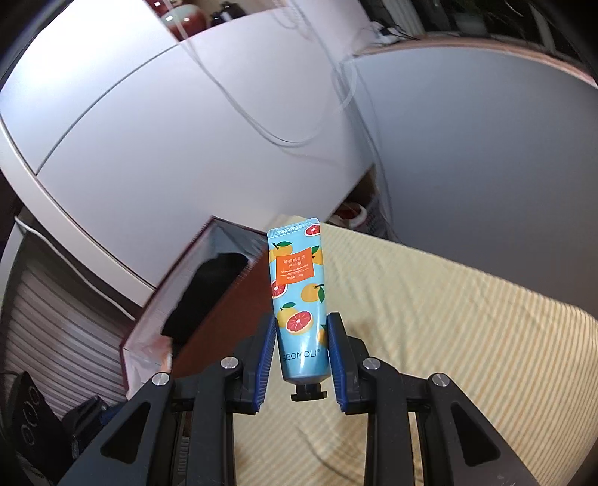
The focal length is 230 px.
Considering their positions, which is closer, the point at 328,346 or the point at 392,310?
the point at 328,346

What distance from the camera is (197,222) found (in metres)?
0.370

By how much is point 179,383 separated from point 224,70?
441 mm

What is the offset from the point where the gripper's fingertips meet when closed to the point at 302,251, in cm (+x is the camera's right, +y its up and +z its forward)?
(0.0, 4.1, 0.0)

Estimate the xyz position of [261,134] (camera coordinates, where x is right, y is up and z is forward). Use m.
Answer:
(-0.073, 0.234, 0.386)

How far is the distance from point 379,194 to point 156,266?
2.212 ft

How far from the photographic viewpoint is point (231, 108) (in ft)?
1.082

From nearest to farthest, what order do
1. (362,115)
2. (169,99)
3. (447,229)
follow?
(169,99) < (362,115) < (447,229)

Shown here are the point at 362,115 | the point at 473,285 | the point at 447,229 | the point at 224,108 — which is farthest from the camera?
the point at 447,229

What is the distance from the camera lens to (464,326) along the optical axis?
7.42 inches

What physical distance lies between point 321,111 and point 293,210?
0.802 feet

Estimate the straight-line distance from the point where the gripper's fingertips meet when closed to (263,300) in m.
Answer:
0.148

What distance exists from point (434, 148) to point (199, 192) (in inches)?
20.81

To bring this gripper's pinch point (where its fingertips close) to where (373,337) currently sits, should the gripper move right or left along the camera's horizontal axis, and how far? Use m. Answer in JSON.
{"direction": "right", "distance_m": 0.080}

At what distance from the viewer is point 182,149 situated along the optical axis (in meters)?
0.307

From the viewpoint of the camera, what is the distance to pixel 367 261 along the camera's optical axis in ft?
0.983

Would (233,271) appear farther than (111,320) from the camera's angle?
No

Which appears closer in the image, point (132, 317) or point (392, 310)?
point (392, 310)

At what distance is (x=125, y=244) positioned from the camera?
0.963ft

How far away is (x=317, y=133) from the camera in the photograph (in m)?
0.467

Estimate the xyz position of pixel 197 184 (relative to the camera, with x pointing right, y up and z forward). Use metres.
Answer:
(-0.172, 0.126, 0.346)

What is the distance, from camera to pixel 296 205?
0.503 m

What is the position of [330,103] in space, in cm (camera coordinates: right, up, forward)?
(7.3, 36.8, 45.6)

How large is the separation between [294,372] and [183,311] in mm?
260

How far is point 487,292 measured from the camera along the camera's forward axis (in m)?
0.191

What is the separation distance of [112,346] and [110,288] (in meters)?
0.271

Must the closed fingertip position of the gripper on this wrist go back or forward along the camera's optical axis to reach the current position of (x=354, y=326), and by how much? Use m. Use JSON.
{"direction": "forward", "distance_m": 0.127}
